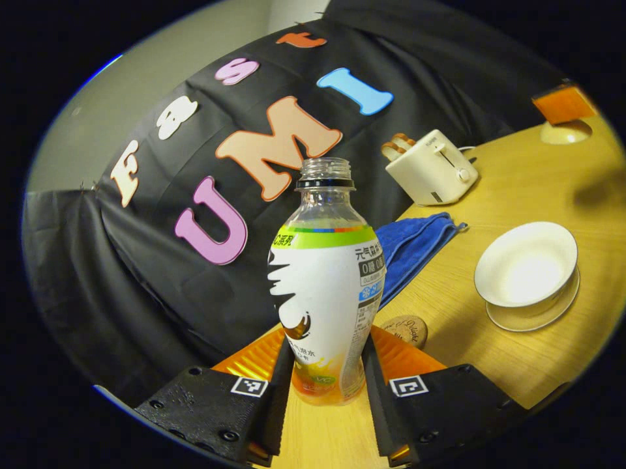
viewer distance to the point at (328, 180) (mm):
83
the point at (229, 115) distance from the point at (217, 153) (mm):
166
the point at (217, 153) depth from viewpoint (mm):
537
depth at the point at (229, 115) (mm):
541
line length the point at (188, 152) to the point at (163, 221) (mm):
264
